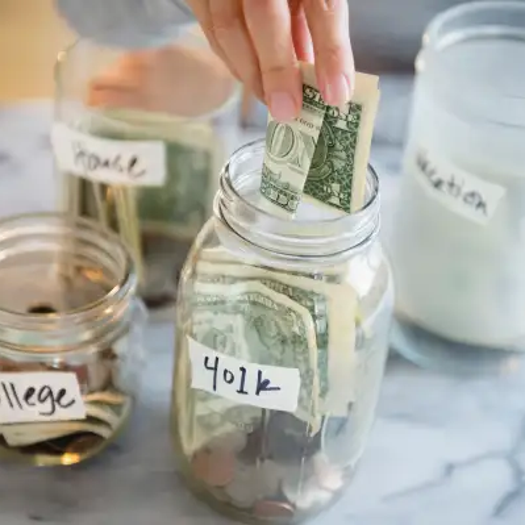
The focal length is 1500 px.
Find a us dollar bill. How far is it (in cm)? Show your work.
Pixel: (324, 319)
Edges: (208, 261), (353, 387)
Apparent size = √((353 − 208)² + (387 − 261)²) = 192 px
True size ≈ 8.2 cm
Depth = focal length × true size ÷ apparent size = 1500 × 8.2 ÷ 192 = 64.1 cm
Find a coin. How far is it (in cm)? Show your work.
Pixel: (307, 495)
Edges: (282, 490), (332, 499)
Apparent size = √((332 − 282)² + (499 − 490)²) = 51 px
True size ≈ 2.3 cm
Depth = focal length × true size ÷ apparent size = 1500 × 2.3 ÷ 51 = 67.6 cm
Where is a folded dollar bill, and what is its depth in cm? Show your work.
Pixel: (320, 150)
Edges: (279, 216), (367, 75)
Apparent size = √((367 − 279)² + (216 − 75)²) = 166 px
True size ≈ 6.9 cm
Depth = focal length × true size ÷ apparent size = 1500 × 6.9 ÷ 166 = 62.3 cm
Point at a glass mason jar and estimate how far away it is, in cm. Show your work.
Pixel: (144, 146)
Edges: (138, 51), (157, 307)
Apparent size = √((157 − 138)² + (307 − 51)²) = 257 px
True size ≈ 13.1 cm
Depth = focal length × true size ÷ apparent size = 1500 × 13.1 ÷ 257 = 76.5 cm
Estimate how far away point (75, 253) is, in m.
0.721
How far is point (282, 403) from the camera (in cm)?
63.7
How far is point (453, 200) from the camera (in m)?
0.713
